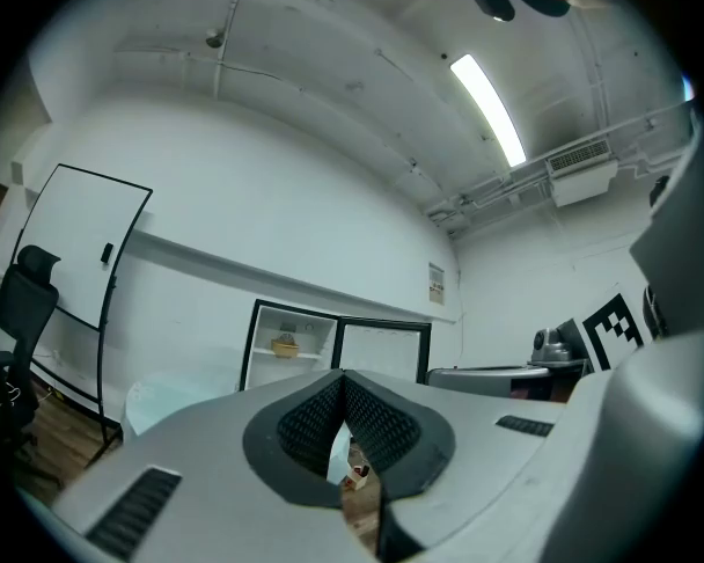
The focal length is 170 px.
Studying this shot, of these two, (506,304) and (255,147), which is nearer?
(255,147)

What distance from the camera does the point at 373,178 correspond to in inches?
78.66

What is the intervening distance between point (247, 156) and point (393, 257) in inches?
68.64

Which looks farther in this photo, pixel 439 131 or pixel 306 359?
pixel 439 131

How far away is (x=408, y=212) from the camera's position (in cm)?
227.4

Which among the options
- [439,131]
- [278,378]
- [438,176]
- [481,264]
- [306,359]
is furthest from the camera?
[481,264]

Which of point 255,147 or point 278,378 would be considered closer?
point 278,378

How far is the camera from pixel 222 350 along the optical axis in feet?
3.246

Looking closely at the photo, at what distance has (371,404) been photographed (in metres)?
0.077

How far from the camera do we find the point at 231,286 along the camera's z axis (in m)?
1.098

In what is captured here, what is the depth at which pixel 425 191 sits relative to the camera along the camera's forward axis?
2189 mm

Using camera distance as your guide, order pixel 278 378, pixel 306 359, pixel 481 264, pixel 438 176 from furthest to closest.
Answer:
pixel 481 264
pixel 438 176
pixel 306 359
pixel 278 378

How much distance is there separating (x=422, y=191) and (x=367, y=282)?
161.7 cm

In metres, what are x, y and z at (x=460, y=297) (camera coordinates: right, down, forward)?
(1.820, 0.266, 2.673)

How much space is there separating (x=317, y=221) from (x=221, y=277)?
2.908 ft

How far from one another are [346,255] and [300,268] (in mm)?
456

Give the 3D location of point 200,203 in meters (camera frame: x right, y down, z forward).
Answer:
(-1.068, -0.554, 0.936)

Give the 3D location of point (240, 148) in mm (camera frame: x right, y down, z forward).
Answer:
(-963, -1151, 1128)

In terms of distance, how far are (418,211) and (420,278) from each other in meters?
1.069

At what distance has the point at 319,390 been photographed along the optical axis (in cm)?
8.1

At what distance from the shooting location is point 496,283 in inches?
87.00

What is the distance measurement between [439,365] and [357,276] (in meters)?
1.775

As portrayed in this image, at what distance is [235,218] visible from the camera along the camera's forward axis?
1.075 meters
